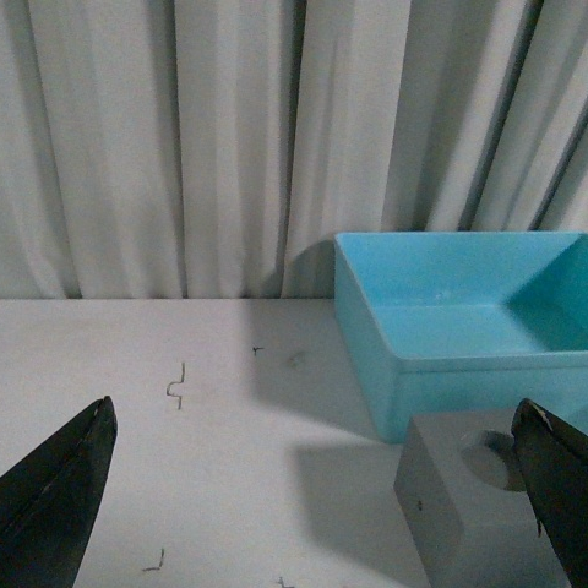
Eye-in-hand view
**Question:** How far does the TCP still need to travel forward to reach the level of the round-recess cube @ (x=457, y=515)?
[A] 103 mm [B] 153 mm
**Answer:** A

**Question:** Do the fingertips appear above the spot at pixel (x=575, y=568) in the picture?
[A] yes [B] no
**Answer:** A

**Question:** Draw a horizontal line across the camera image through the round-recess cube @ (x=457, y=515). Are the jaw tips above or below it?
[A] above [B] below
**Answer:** A

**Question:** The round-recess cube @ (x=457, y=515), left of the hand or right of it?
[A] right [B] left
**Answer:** A

